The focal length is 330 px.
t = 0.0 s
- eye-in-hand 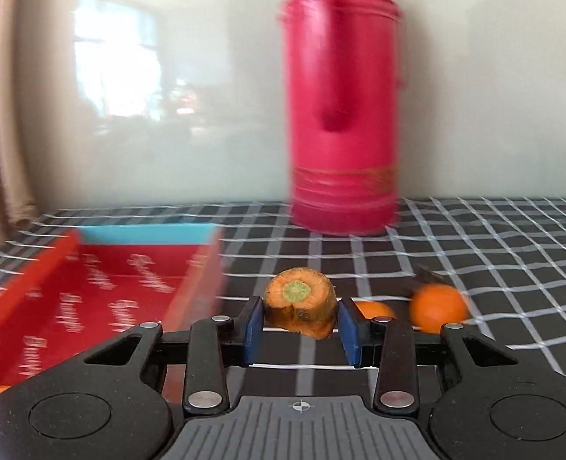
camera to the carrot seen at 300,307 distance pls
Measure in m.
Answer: around 0.128 metres
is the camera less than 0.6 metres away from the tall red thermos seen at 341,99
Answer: yes
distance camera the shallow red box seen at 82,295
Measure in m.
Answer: around 0.277 metres
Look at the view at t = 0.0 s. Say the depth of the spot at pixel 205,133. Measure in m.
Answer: around 0.495 metres
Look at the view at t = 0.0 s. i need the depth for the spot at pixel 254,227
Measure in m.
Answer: around 0.414 metres
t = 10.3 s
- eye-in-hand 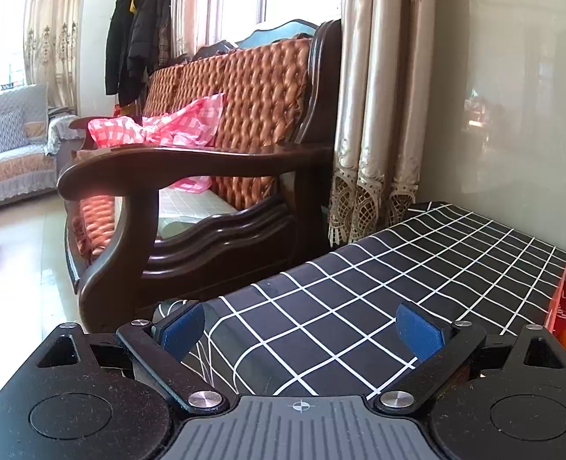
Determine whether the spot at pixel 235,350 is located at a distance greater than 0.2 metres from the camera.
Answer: yes
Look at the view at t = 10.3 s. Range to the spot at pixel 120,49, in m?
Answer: around 1.639 metres
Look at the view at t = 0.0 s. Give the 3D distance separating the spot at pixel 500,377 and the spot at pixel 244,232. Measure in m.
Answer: around 0.358 metres
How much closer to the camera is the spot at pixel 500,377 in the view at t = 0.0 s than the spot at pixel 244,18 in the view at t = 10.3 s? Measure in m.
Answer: 1.151 metres
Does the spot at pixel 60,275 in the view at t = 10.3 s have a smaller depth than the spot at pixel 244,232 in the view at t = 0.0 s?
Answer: no
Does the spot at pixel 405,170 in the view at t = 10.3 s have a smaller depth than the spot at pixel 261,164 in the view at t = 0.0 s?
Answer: no
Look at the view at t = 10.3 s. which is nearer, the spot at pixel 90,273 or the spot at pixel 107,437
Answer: the spot at pixel 107,437
